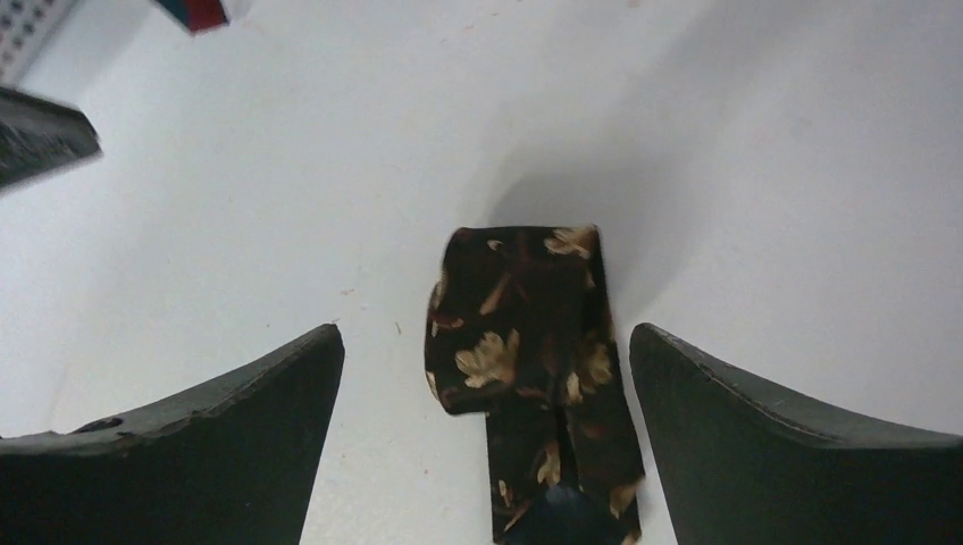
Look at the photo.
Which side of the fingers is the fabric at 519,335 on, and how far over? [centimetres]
1.4 cm to the right
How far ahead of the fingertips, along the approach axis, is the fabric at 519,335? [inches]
1.0 in
